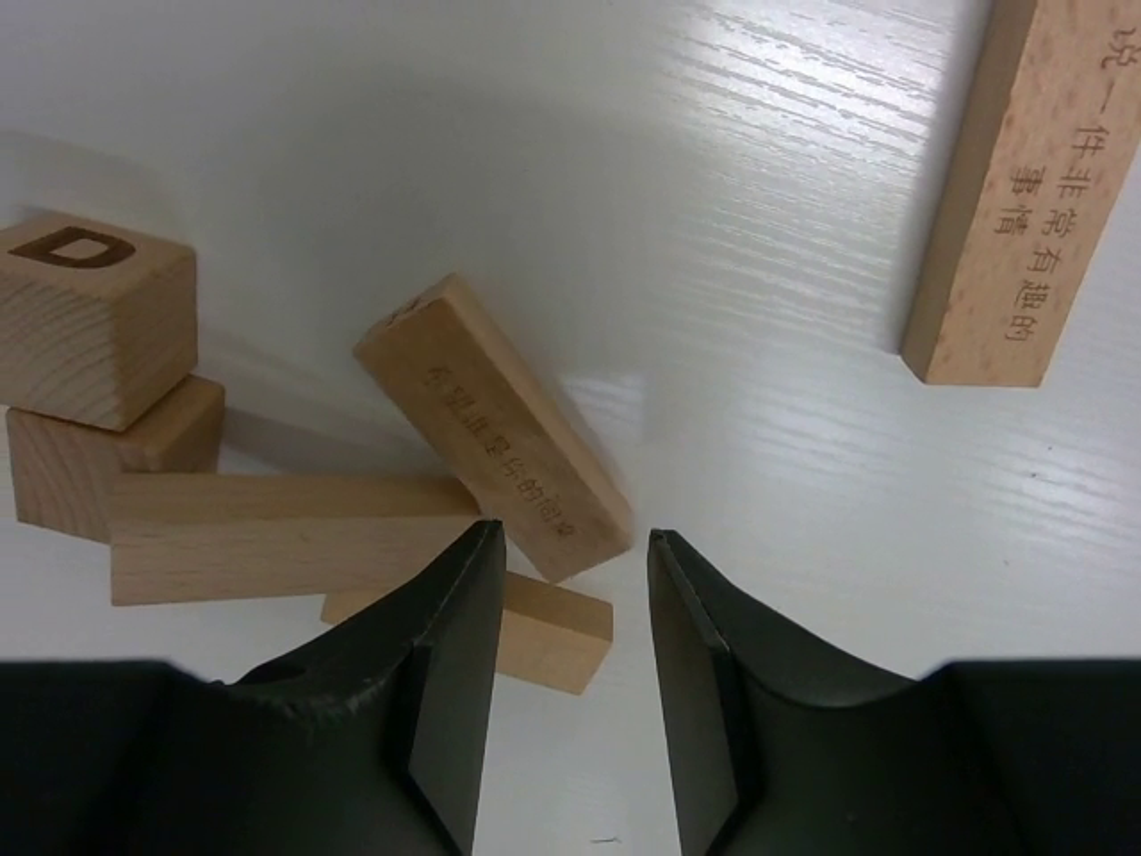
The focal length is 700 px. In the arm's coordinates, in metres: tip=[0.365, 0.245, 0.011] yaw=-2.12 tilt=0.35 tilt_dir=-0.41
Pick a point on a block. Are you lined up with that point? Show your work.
Block: pixel (97, 295)
Spot straight below the gripper: (572, 514)
Gap right in the image ≈ -0.083 m
Gap up in the image ≈ 0.053 m
Image right, in the arm's axes = (cos(yaw), sin(yaw)) = (cos(-2.12), sin(-2.12)) = (-0.522, -0.853)
Image up, in the arm's axes = (-sin(yaw), cos(yaw)) = (0.853, -0.522)
Move = gap right × image right + gap up × image up = -0.083 × (-0.522, -0.853) + 0.053 × (0.853, -0.522) = (0.089, 0.043) m
New position = tip + move = (0.365, 0.245) + (0.089, 0.043) = (0.454, 0.288) m
Distance to move = √(0.089² + 0.043²) = 0.099 m
Lined up (within 0.02 m)? 0.099 ≥ 0.02, so no
